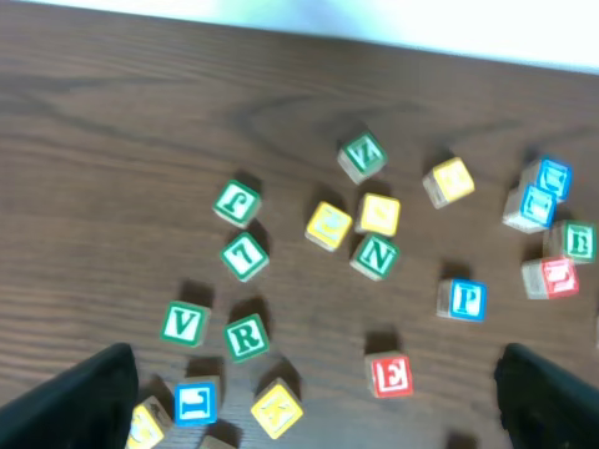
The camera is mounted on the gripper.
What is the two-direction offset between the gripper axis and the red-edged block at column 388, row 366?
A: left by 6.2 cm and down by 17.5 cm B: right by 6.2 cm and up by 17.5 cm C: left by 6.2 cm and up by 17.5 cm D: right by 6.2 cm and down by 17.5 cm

D

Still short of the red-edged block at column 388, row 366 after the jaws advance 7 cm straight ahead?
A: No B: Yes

B

